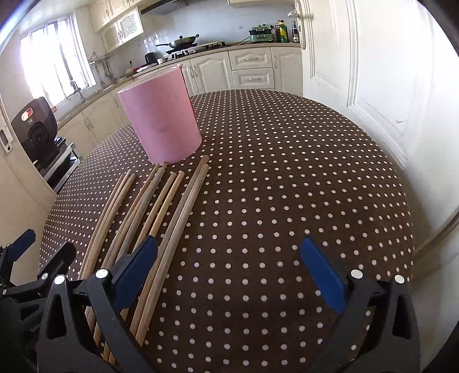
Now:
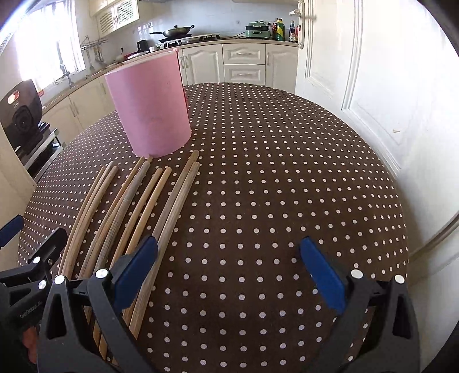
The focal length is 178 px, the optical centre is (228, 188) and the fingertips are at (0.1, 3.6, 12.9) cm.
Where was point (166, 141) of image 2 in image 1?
[177, 148]
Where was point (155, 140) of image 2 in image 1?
[168, 148]
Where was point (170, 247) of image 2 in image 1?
[182, 240]
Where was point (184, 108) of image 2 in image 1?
[192, 118]
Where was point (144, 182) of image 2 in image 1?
[160, 186]
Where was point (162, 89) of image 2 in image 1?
[170, 101]
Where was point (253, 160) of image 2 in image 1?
[257, 161]
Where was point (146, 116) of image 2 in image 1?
[158, 127]
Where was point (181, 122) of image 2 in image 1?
[190, 130]
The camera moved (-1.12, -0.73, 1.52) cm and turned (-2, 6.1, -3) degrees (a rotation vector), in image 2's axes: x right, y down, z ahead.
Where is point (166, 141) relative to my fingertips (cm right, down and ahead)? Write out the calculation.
In image 1: (177, 148)
Lens distortion: small
Corrected for the turn = (177, 148) rotated by (2, -6.1, 3) degrees = (158, 137)
Disparity in x = 158 - 166 = -8 px, too small to triangulate
Depth by eye ≈ 17.8 cm
Right of the camera ≈ -6.7 cm
Down from the camera ≈ -5.0 cm
Offset = (right, down, depth) - fingertips = (-6.7, -5.0, 17.8) - (0.1, 3.6, 12.9) = (-6.8, -8.6, 4.9) cm
Would the fingertips close on that exact spot? no
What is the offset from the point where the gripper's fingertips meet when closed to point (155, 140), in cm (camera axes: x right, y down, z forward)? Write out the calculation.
In image 1: (168, 148)
Lens distortion: small
Corrected for the turn = (168, 148) rotated by (2, -6.1, 3) degrees = (148, 136)
Disparity in x = 148 - 155 = -7 px, too small to triangulate
Depth by eye ≈ 17.2 cm
Right of the camera ≈ -7.8 cm
Down from the camera ≈ -5.1 cm
Offset = (right, down, depth) - fingertips = (-7.8, -5.1, 17.2) - (0.1, 3.6, 12.9) = (-7.9, -8.7, 4.3) cm
Would the fingertips close on that exact spot? no
